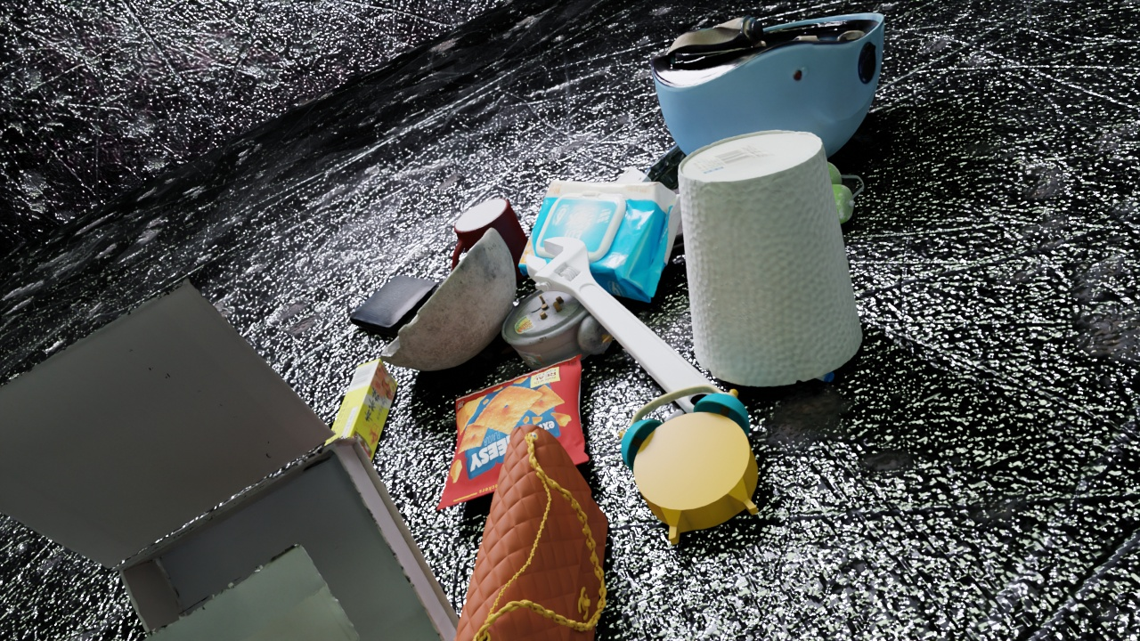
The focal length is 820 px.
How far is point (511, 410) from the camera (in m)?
0.685
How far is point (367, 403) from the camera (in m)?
0.811
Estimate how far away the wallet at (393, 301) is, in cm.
102.9
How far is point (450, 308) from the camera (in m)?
0.815
